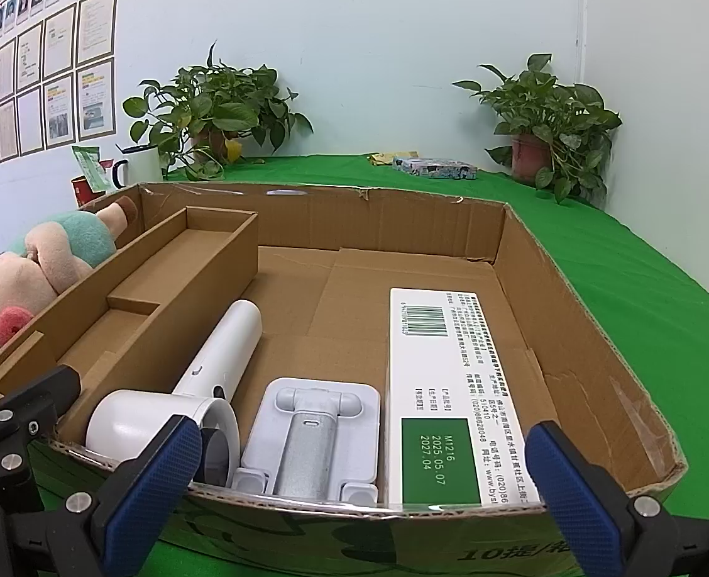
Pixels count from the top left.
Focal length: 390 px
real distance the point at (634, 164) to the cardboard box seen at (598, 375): 82.0 cm
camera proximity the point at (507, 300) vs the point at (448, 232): The point at (507, 300)
